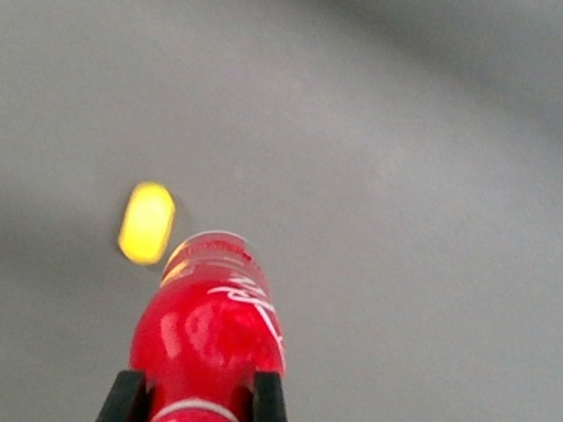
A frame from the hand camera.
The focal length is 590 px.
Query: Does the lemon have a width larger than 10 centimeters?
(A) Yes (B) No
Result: (B) No
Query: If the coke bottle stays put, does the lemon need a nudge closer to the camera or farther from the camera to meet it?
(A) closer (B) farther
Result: (A) closer
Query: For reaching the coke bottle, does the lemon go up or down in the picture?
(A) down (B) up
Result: (A) down
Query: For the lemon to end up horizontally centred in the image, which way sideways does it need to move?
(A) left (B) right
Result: (B) right
